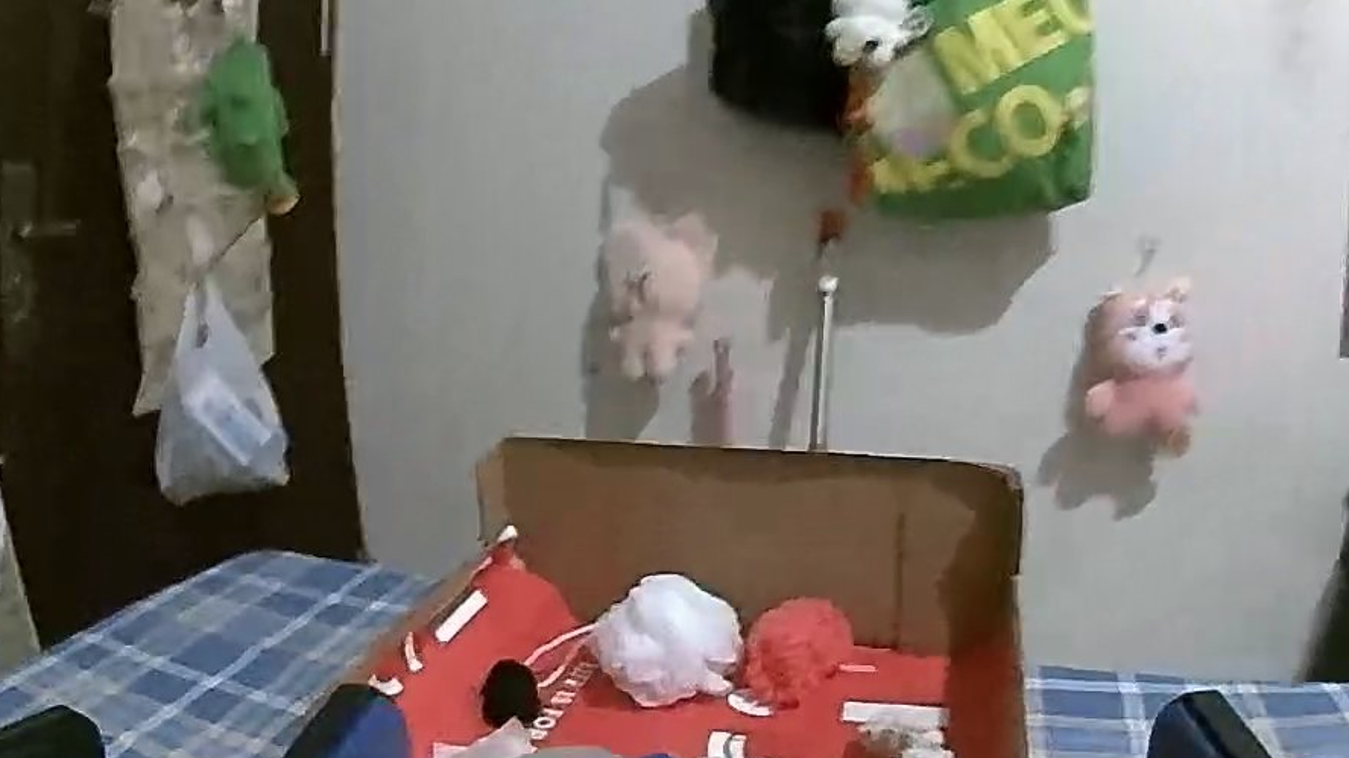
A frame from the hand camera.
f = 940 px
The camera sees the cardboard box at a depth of 60.3 centimeters.
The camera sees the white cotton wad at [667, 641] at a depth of 54.7 centimeters.
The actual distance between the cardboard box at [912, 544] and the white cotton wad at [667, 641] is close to 17.1 centimeters.
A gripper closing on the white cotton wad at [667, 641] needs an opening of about 8.4 centimeters.
